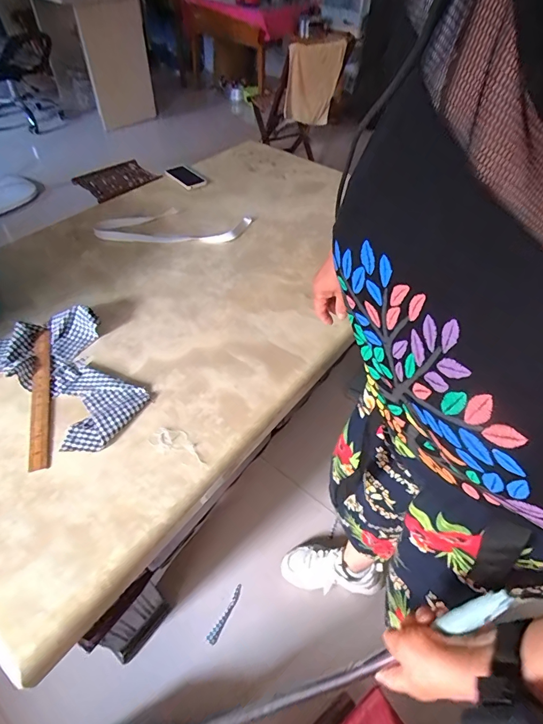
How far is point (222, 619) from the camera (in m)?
0.944
